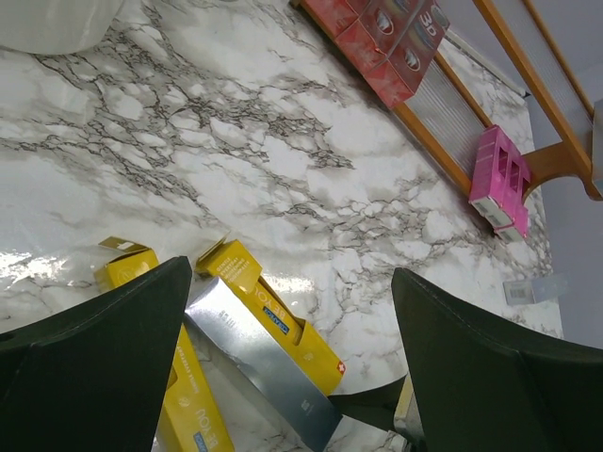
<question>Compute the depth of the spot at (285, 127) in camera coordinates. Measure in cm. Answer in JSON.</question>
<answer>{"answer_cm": 40.1}</answer>
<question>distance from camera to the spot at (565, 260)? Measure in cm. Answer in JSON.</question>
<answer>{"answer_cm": 76.2}</answer>
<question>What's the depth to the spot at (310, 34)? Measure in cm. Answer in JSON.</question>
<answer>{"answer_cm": 45.5}</answer>
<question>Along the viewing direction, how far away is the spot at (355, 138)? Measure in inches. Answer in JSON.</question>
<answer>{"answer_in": 18.4}</answer>
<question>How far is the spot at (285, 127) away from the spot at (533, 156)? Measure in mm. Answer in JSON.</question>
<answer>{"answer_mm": 498}</answer>
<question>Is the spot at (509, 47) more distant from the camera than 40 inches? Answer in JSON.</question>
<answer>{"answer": false}</answer>
